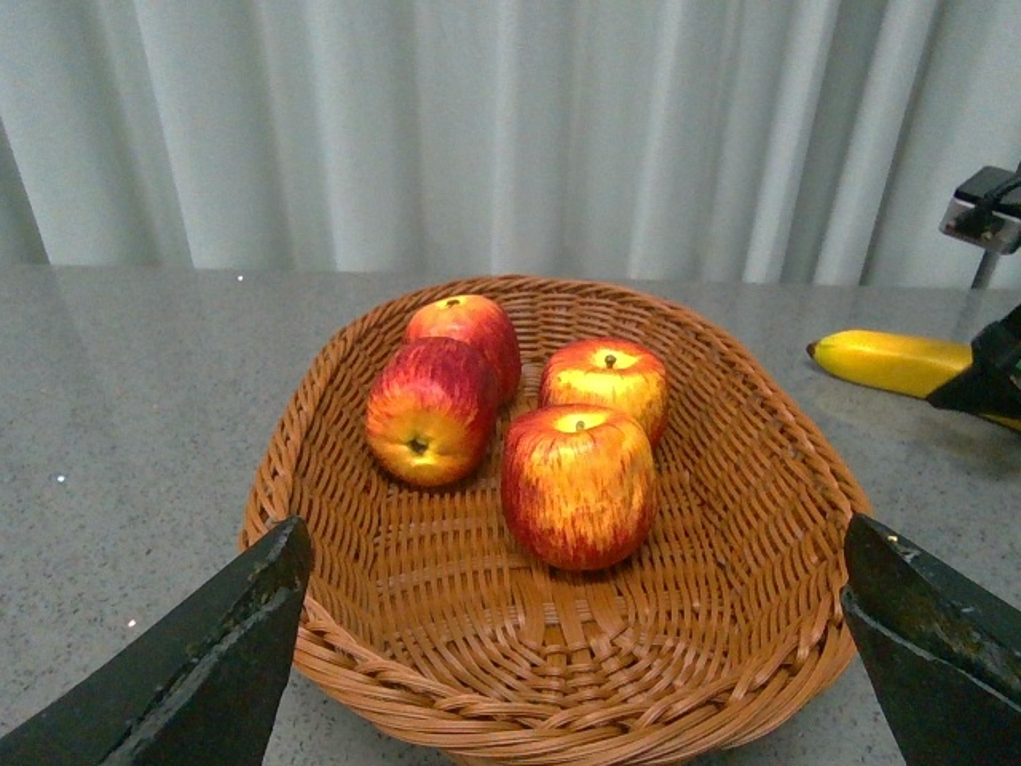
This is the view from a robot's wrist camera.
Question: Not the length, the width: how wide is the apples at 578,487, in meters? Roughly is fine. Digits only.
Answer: 0.07

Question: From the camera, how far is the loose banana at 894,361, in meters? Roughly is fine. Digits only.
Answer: 0.44

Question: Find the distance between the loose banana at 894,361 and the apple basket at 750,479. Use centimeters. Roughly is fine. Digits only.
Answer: 22

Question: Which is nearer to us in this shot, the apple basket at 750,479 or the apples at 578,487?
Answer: apples

